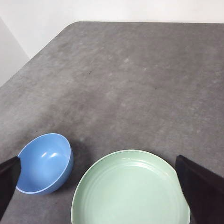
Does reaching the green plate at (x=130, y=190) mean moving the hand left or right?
right
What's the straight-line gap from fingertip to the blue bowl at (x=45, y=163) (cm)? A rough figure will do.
39 centimetres
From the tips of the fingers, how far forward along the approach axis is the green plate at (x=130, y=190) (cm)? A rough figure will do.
20 centimetres
